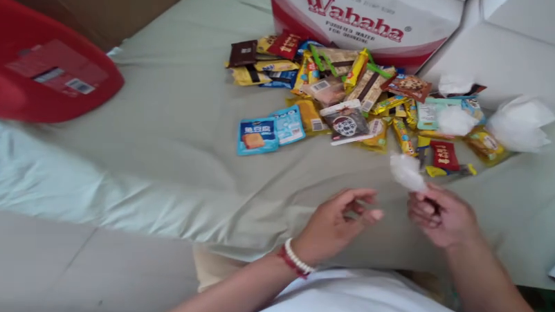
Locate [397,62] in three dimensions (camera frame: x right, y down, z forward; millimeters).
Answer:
(250, -270, 405)

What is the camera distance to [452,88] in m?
0.360

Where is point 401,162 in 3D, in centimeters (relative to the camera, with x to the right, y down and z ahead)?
(15.6, 1.3, 25.4)

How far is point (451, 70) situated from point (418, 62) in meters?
0.075

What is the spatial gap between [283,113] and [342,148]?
14.1 centimetres

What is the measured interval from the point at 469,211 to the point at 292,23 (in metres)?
0.540

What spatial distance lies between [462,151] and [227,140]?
0.477 meters

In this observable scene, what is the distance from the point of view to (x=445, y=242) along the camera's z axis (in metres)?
0.254

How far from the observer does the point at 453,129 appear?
352mm

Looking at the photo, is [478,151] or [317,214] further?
[478,151]

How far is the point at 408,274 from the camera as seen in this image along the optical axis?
408 mm

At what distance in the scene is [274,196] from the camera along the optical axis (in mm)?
386

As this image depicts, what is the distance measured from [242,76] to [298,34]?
17.3 cm

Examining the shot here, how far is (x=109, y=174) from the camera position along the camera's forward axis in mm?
427

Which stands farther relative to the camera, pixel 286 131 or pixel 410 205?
pixel 286 131

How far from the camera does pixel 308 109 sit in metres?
0.404

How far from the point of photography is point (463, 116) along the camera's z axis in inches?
13.63

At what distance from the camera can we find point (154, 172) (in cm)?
43.0

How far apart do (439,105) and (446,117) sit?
0.130ft

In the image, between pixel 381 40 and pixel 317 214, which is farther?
pixel 381 40

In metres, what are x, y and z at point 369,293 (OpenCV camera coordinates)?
(0.108, 0.217, 0.256)
